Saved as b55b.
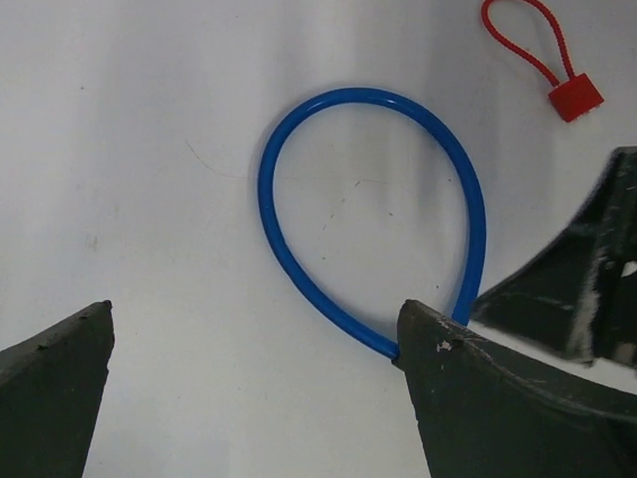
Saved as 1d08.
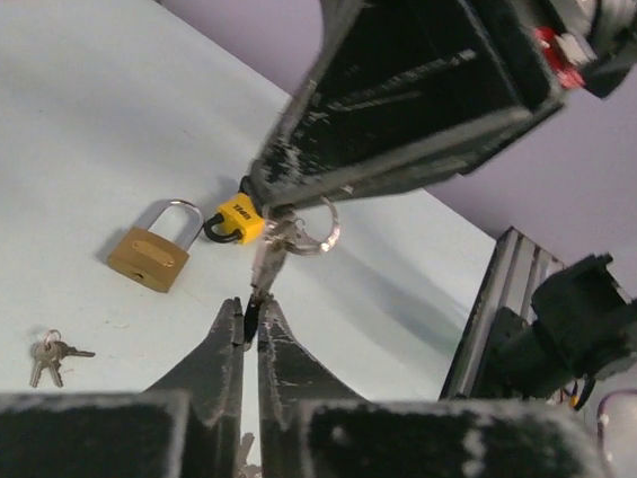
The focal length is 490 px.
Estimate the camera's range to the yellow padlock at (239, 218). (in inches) 18.3 inches
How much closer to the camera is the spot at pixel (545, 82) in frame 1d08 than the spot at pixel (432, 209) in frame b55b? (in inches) 10.1 inches
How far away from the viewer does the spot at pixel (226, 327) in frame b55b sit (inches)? 13.4 inches
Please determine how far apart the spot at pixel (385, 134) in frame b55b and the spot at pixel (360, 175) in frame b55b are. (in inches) 1.7 inches
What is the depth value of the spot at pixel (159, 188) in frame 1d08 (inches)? 18.9 inches
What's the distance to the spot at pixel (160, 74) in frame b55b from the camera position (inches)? 15.0 inches
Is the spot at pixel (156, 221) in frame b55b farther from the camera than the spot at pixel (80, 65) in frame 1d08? no
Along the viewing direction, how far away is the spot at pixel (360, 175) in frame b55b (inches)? 15.5 inches
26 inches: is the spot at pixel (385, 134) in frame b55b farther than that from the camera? no
